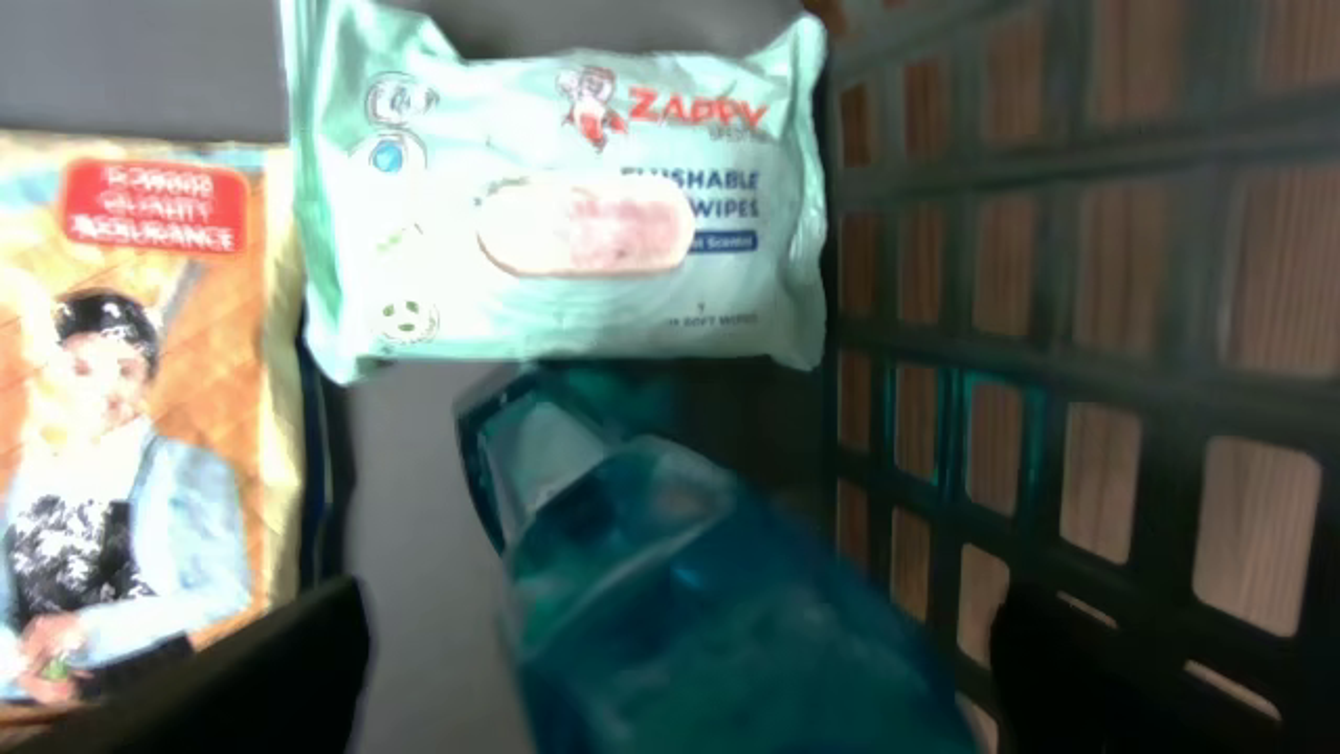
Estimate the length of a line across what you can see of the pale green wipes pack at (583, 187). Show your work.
Real span ≈ 11.0 cm
Opposite edges: (298, 190), (821, 185)
Span in pixels = sqrt((821 - 298)^2 + (190 - 185)^2) = 523 px
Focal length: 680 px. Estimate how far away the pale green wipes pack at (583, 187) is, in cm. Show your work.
Distance = focal length * real span / span in pixels = 680 * 11.0 / 523 = 14.3 cm
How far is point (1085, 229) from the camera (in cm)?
10.8
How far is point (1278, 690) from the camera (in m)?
0.091
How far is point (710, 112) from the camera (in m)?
0.141
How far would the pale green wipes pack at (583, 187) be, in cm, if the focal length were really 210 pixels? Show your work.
Distance = focal length * real span / span in pixels = 210 * 11.0 / 523 = 4.4 cm
